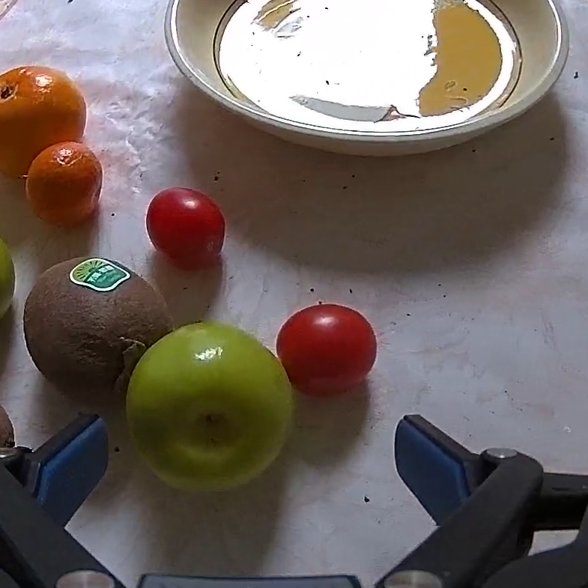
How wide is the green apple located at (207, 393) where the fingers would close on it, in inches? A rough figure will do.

Around 2in

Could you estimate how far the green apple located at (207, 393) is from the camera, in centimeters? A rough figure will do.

Around 16cm

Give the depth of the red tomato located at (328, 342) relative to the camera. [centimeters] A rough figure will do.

Around 18cm

